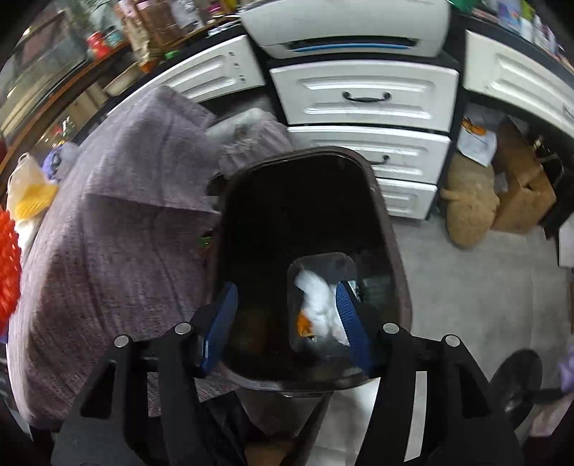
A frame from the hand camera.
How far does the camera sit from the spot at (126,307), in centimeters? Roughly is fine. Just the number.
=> 14
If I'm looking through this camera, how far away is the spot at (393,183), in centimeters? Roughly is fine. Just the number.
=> 60
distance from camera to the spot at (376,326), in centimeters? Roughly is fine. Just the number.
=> 8
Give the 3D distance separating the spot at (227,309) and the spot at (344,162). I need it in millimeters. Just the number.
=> 263
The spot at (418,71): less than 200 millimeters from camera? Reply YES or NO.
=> NO
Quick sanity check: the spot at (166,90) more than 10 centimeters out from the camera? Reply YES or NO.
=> YES
